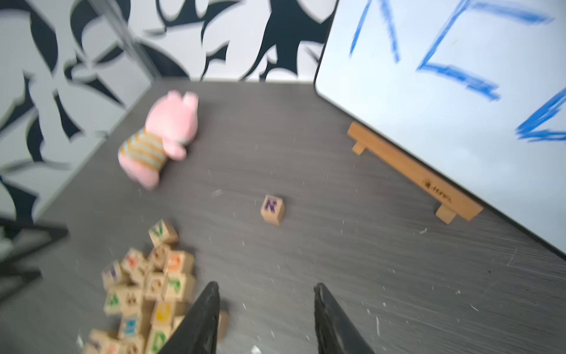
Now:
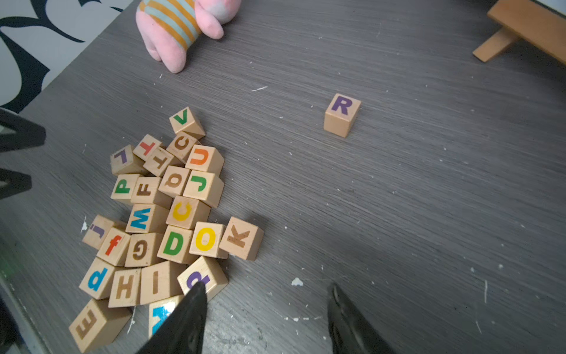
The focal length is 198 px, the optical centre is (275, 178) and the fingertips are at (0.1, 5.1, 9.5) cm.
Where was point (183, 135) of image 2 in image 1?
[160, 244]
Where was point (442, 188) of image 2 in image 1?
[344, 251]
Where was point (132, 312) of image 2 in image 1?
out of view
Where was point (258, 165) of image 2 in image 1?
[220, 257]
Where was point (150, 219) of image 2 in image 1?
[138, 323]
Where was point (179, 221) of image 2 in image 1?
[161, 321]
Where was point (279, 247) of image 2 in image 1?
[240, 323]
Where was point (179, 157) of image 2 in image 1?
[157, 264]
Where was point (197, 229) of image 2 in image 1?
[176, 323]
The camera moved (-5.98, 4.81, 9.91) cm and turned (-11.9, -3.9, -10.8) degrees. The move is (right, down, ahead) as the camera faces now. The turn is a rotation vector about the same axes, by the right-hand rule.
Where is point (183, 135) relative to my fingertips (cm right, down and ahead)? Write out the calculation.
Match in image 1: (160, 244)
Lens distortion: small, but non-square pixels can throw off triangulation
Estimated depth: about 24.4 cm
Right of the camera: about -11.3 cm
Down from the camera: about -4.9 cm
Offset = (right, down, depth) - fingertips = (-11.3, -4.9, 24.4) - (0.1, 5.1, 9.5) = (-11.4, -10.0, 14.9) cm
Between the fingers? no
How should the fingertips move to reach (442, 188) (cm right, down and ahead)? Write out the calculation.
Match in image 1: (344, 251)
Lens distortion: small
With the camera's turn undone = (344, 251) rotated by (11.9, 3.9, 10.8) degrees = (344, 221)
Disparity in x = 344 - 442 = -98 px
Pixels from centre = 344 - 275 = 69 px
Depth = (focal length * move right - pixels from centre * move ahead) / disparity = (198 * (-5.98) - 69 * 9.91) / (-98) = (-1184.04 - 683.79) / (-98) = -1867.83 / (-98) = 19.1 cm
Right of the camera = (x - centre x) * depth / focal length = (442 - 275) * 19.1 / 198 = 16.1 cm
Down from the camera = (y - centre y) * depth / focal length = (188 - 178) * 19.1 / 198 = 1.0 cm
Offset = (right, down, depth) - fingertips = (16.1, 1.0, 19.1) - (0.1, 5.1, 9.5) = (16.0, -4.1, 9.6) cm
Between the fingers? no
